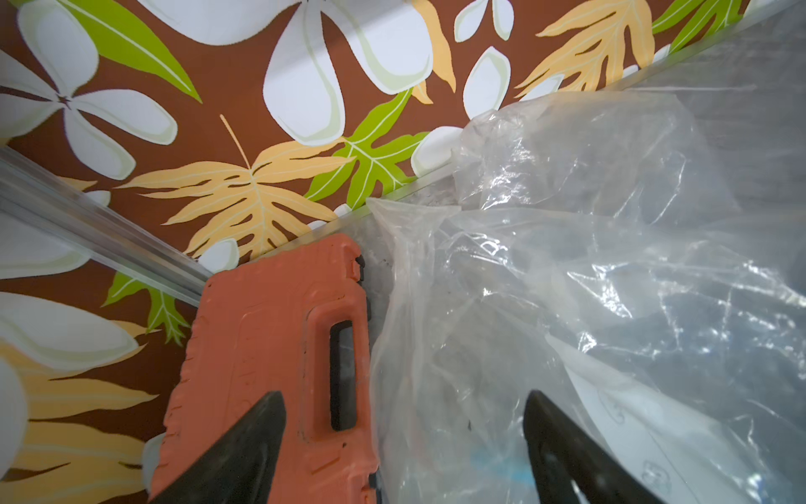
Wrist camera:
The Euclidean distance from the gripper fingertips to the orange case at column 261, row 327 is 0.229 meters.
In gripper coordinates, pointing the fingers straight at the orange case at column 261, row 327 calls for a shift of 0.137 meters left and 0.101 meters down.
